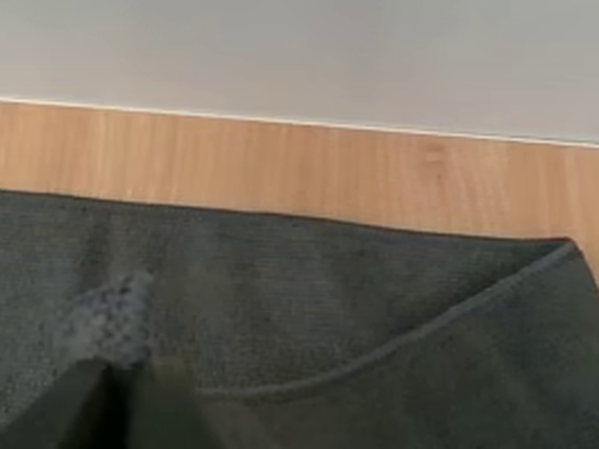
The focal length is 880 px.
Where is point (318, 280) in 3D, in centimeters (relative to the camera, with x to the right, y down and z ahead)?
(0.6, 1.9, 31.9)

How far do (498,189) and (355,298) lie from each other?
0.069m

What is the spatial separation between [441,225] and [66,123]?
0.150 meters

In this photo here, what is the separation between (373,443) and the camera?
0.299 meters

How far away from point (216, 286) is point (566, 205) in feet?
0.432

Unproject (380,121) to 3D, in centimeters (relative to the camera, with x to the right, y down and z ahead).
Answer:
(3.0, -4.0, 33.6)

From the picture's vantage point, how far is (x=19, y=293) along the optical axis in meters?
0.315

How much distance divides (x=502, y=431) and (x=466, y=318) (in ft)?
0.129

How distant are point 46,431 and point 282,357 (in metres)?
0.220

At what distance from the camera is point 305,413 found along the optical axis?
30.1 centimetres

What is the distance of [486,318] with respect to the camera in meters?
0.315

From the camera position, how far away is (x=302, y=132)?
0.341 m

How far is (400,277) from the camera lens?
0.321 m

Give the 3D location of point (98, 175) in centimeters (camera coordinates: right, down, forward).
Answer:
(-7.8, -1.9, 33.4)

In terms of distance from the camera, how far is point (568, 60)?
28.4 cm

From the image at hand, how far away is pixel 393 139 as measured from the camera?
34.1 centimetres

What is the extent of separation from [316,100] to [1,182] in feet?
0.412

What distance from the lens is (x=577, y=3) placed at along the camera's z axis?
255 mm
